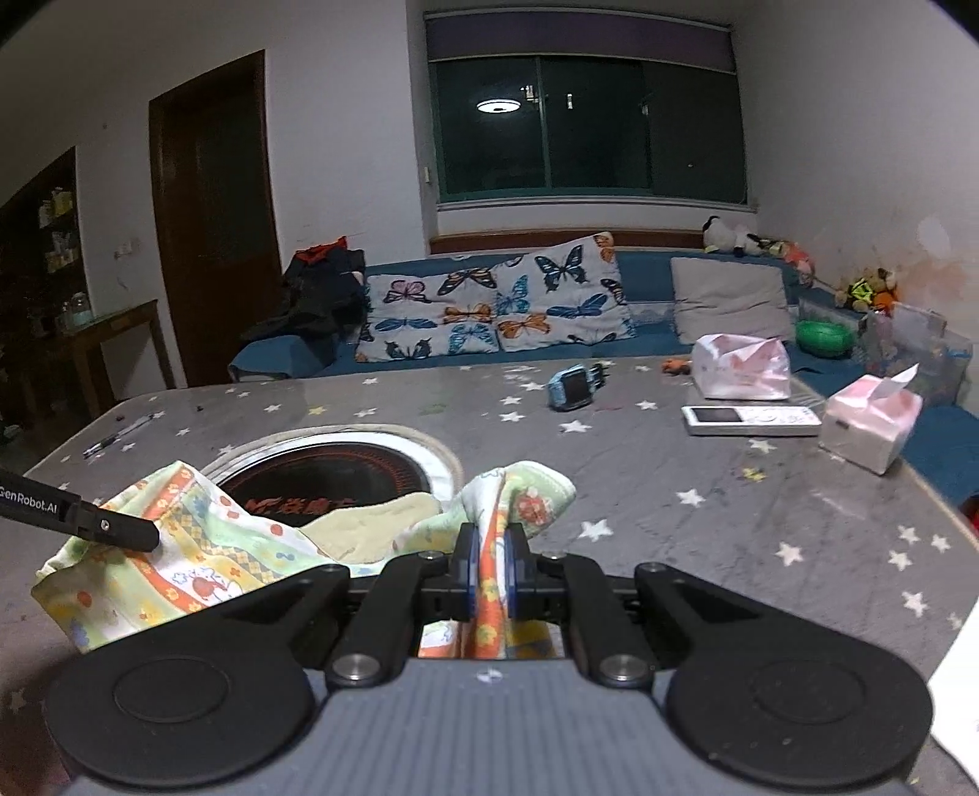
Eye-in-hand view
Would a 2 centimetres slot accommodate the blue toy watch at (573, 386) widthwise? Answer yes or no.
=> No.
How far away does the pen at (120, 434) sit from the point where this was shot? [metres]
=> Close to 0.555 metres.
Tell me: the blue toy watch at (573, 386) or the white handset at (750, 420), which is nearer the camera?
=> The white handset is in front.
